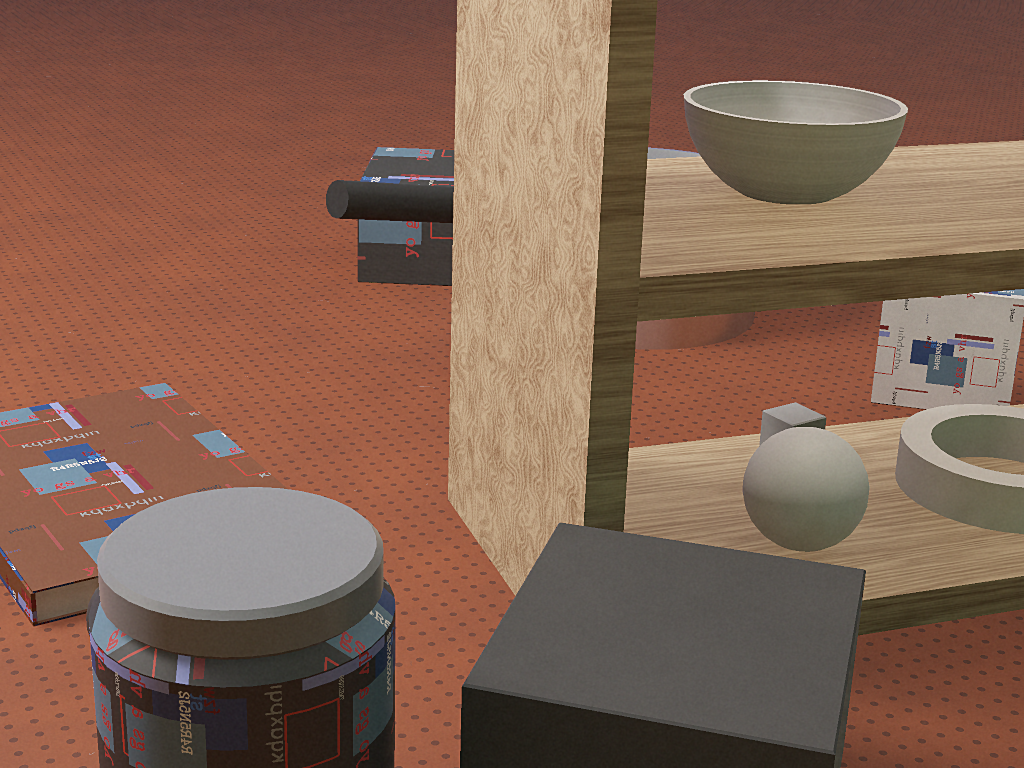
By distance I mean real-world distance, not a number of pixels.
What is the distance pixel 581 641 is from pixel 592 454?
0.106 meters

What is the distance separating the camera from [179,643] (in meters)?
0.420

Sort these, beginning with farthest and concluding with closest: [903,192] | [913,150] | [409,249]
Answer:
1. [409,249]
2. [913,150]
3. [903,192]

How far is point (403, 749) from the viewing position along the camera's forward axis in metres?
0.600

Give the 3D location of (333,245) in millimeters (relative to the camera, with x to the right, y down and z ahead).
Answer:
(-138, -107, 1222)

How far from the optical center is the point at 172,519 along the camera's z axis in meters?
0.465

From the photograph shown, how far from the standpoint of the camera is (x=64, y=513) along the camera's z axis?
0.740 meters

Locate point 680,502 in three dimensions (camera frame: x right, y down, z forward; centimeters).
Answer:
(8.2, 5.8, 77.1)

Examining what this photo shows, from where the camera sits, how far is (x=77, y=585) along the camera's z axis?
68.3cm

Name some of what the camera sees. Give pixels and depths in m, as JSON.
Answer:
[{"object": "ball", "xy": [805, 489], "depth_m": 0.694}]

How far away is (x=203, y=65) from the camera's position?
191.9 centimetres

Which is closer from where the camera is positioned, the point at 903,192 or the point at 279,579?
the point at 279,579

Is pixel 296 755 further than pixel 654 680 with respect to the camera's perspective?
No

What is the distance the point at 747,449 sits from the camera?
2.736 feet

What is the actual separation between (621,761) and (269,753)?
0.390ft

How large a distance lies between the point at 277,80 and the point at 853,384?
1.053m

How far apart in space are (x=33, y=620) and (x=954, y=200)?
1.463 ft

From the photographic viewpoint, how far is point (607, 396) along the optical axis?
60.6 centimetres
